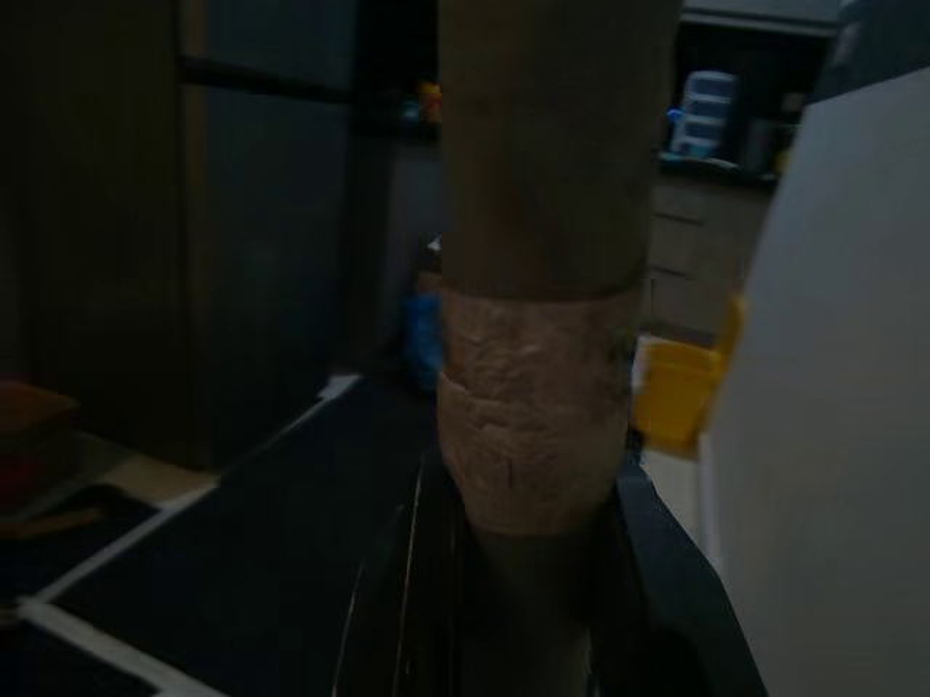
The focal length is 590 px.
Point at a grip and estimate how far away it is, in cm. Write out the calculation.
Location: (538, 421)
Edge pixels: (438, 407), (627, 418)
Size in pixels = sqrt((627 - 438)^2 + (418 - 407)^2) = 189 px
Real size: about 2.3 cm
Depth = focal length * real size / size in pixels = 590 * 2.3 / 189 = 7.2 cm
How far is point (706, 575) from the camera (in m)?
0.068
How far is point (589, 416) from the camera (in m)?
0.066
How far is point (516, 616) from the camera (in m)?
0.079
